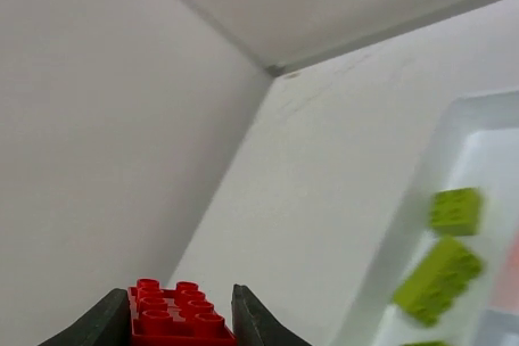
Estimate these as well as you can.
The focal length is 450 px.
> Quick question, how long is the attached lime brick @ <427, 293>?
Approximately 60 millimeters.
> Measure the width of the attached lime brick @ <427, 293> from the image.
I'd say 34 millimeters.
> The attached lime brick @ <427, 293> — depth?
It's roughly 314 millimeters from the lens.
